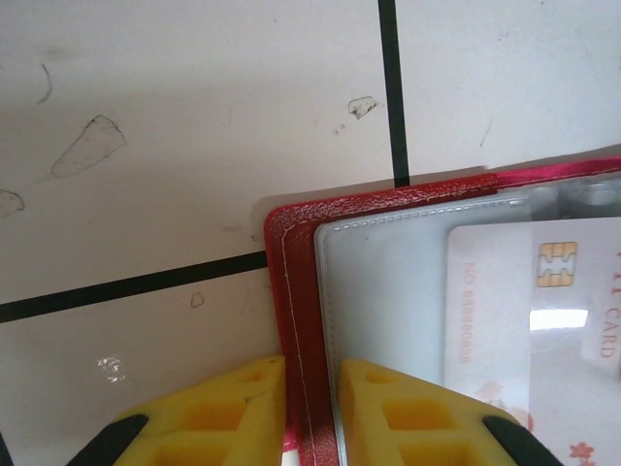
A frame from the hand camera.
Operator: Of the spot at (30,154) and the spot at (524,157), which lies nearer to the camera?
a. the spot at (30,154) b. the spot at (524,157)
Robot: a
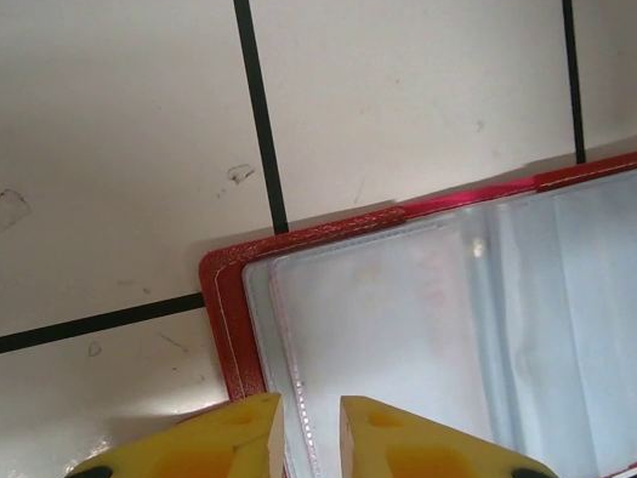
Operator: Of the spot at (274,376) and the spot at (575,282), which lies nearer to the camera?
a. the spot at (575,282) b. the spot at (274,376)
Robot: b
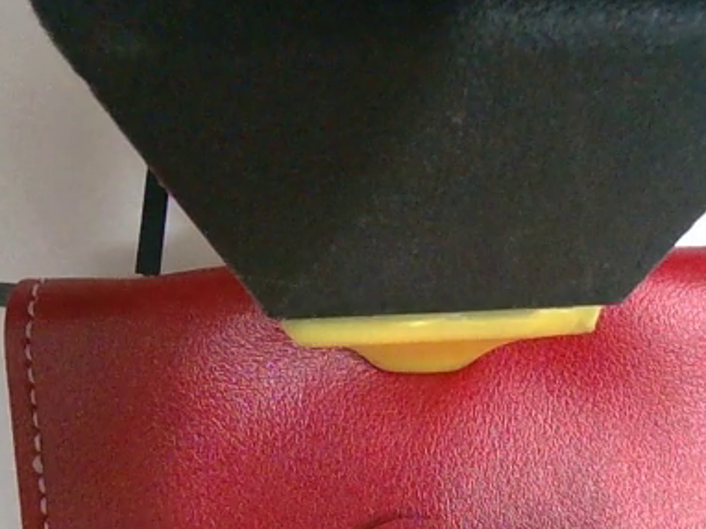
Operator: Of the spot at (311,280) and the spot at (527,467), which lies nearer to the camera?
a. the spot at (311,280) b. the spot at (527,467)
Robot: a
